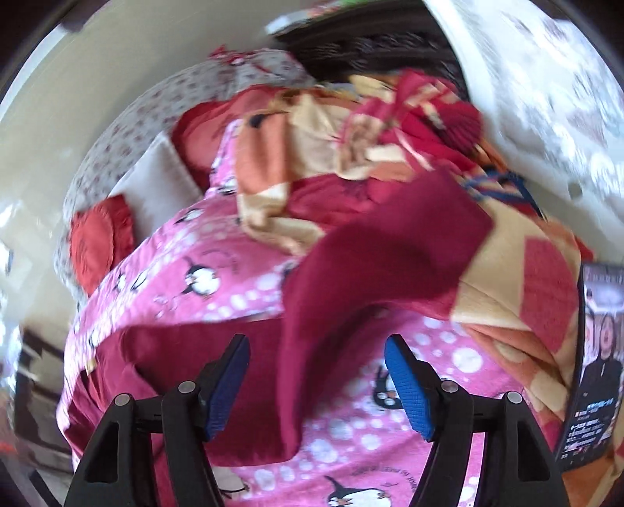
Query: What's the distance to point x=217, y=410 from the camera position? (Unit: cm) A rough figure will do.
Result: 7 cm
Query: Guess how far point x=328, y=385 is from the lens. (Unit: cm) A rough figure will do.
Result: 19 cm
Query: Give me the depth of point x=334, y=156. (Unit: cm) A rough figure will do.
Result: 29 cm
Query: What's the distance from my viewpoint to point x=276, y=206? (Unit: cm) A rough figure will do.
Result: 28 cm
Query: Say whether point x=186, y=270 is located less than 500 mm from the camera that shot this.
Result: Yes
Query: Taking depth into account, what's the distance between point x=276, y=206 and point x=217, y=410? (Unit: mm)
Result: 251 mm
